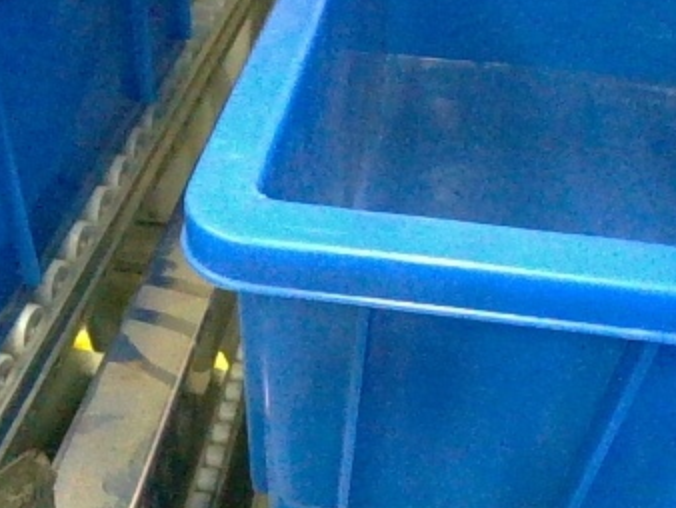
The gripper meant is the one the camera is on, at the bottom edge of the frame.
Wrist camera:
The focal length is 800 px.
Would the blue bin at pixel (569, 197) remain out ahead of the end effector after it moves 30 cm forward? True or false?
Answer:
true
For alignment with the blue bin at pixel (569, 197), is a rightward move of the end effector required? True or false?
Answer:
true
